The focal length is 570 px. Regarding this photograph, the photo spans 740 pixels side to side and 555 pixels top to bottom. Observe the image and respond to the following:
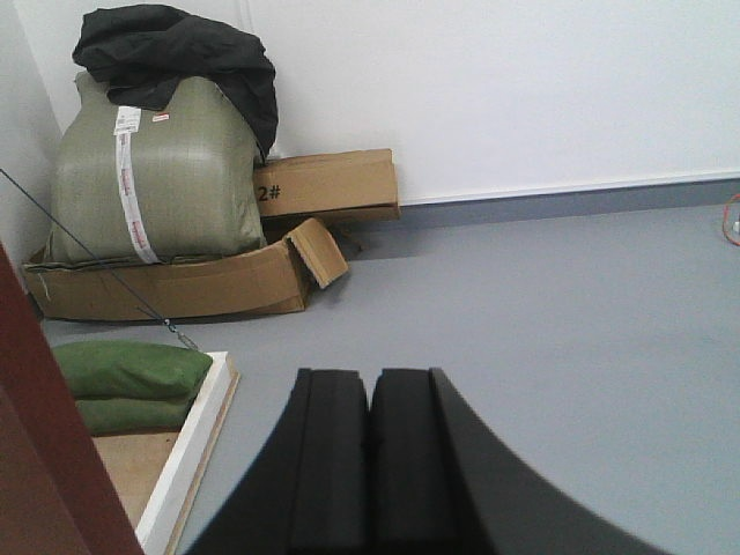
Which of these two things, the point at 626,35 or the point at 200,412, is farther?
the point at 626,35

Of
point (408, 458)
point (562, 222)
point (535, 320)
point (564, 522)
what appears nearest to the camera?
point (564, 522)

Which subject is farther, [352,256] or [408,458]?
[352,256]

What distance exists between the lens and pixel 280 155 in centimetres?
219.4

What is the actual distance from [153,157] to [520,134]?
126.7cm

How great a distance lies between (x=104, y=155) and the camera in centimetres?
168.9

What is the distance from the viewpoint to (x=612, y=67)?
1974 mm

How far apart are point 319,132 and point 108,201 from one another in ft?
2.637

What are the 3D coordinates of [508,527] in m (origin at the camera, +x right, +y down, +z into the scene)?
(0.018, 0.036, 0.076)

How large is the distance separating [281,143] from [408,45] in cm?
58.9

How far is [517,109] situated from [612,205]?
0.537 metres

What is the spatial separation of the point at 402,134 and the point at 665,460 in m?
1.374

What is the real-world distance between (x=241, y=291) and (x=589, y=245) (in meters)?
1.200

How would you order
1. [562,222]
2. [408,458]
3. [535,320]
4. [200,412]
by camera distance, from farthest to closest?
[562,222] → [535,320] → [200,412] → [408,458]

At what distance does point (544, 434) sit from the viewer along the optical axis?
4.241 feet

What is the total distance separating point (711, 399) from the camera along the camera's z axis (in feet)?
4.361

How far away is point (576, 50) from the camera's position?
6.411 ft

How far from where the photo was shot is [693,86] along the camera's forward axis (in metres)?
1.987

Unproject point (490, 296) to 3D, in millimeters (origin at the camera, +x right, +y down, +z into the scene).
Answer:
(381, 120, 1814)

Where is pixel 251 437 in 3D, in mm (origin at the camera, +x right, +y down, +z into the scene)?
(-286, 432, 1385)

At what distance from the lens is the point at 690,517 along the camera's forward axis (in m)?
1.075

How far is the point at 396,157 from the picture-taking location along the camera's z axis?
2.174m
